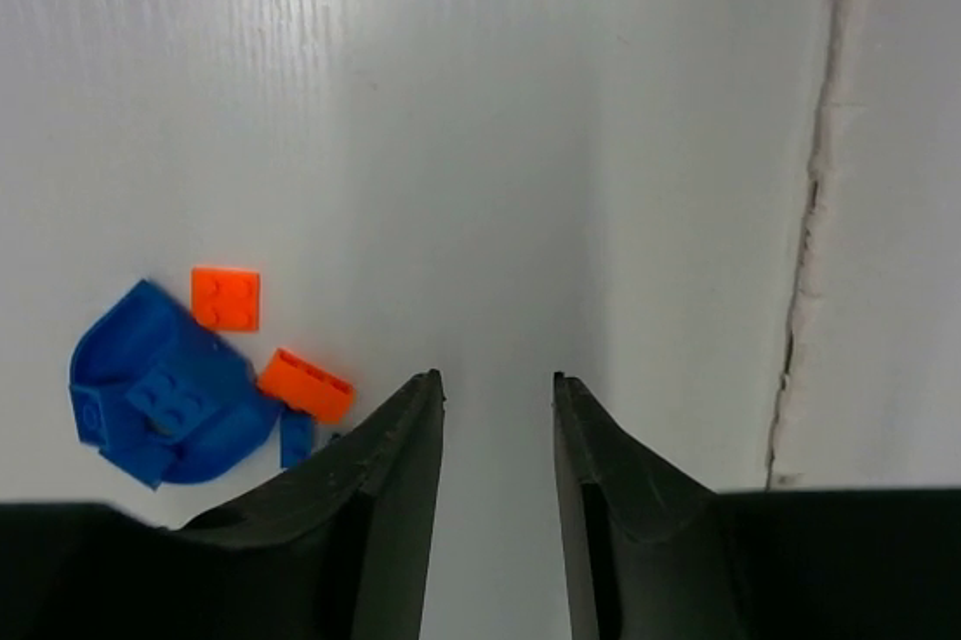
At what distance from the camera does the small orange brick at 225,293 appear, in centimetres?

Approximately 17.4 centimetres

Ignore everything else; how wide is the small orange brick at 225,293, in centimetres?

Approximately 1.6 centimetres

